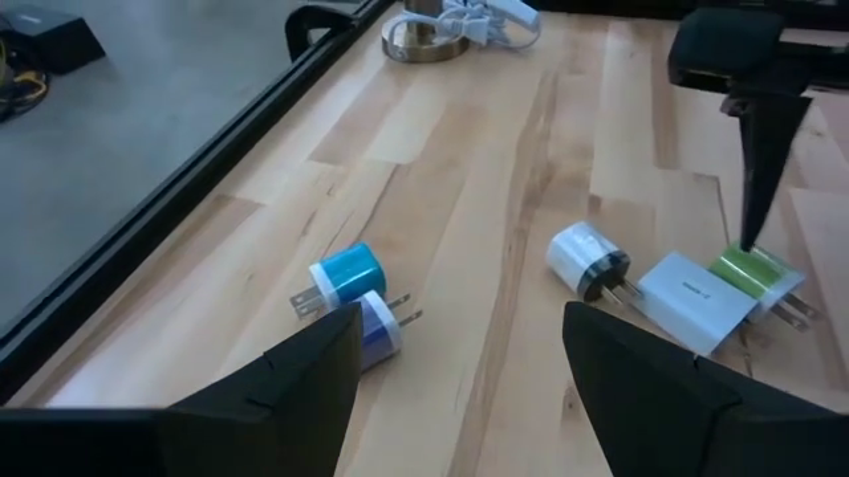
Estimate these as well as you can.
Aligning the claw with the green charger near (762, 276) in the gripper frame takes 16.0 cm right and 3.5 cm down.
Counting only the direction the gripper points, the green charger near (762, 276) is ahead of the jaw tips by 10.2 cm.
